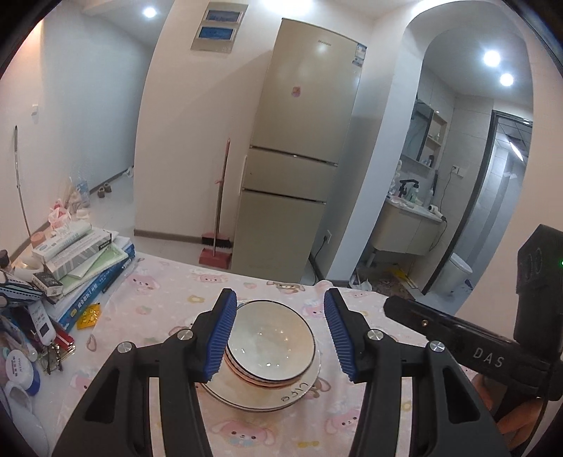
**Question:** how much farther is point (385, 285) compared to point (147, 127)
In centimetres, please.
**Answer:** 66.8 cm

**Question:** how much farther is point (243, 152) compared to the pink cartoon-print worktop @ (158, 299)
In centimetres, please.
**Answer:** 111.0 cm

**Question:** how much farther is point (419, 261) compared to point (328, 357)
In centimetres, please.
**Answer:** 167.3 cm

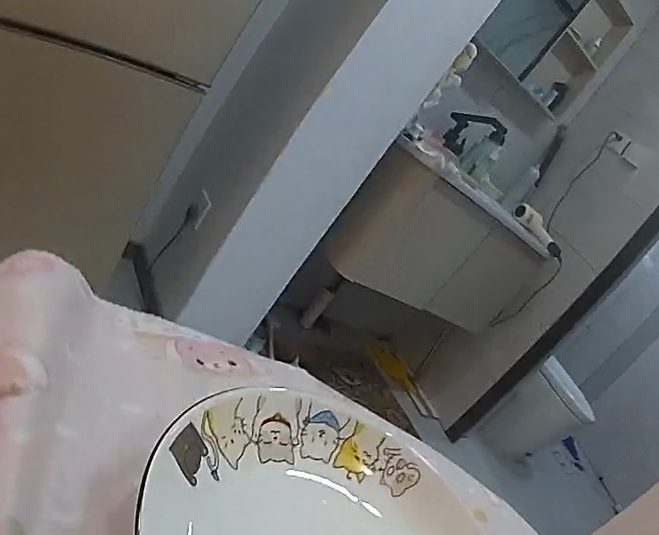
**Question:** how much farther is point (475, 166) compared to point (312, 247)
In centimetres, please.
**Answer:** 52.9 cm

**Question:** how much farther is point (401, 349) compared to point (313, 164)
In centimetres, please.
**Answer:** 109.1 cm

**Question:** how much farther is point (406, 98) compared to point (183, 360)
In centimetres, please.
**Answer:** 98.6 cm

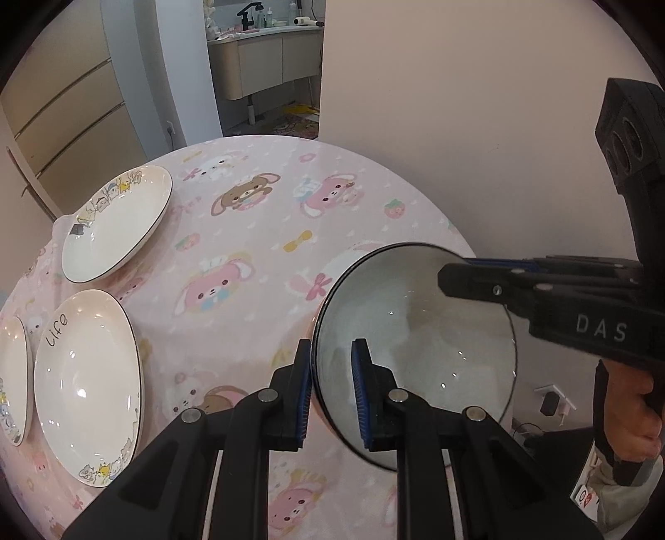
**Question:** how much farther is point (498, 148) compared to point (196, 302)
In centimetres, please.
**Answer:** 7.0 cm

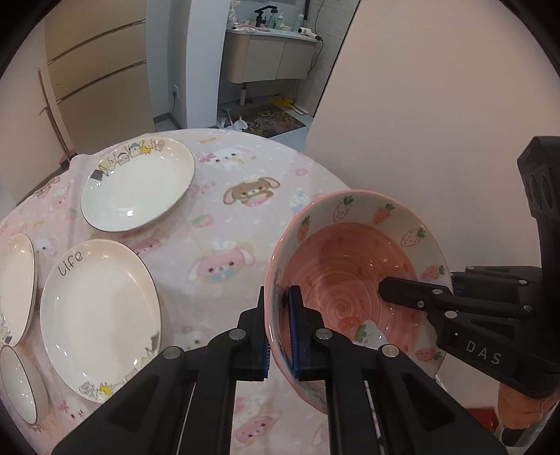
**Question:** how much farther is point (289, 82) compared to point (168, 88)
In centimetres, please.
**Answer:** 57.0 cm

